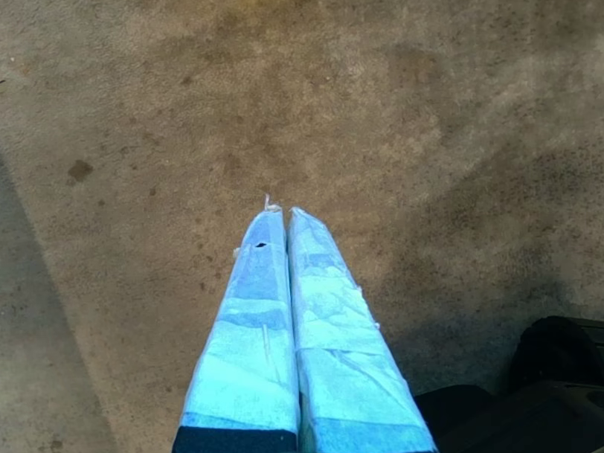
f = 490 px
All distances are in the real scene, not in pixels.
measured distance point 51,403 to point 88,134 = 0.313 m
sensor-to-point 51,403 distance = 0.514 m
point 88,134 depth estimate = 0.453 m
point 33,307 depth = 0.486 m
depth at point 445,275 = 0.527 m
sensor-to-point 523,151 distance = 0.504 m
viewer distance to point 216,170 = 0.474 m
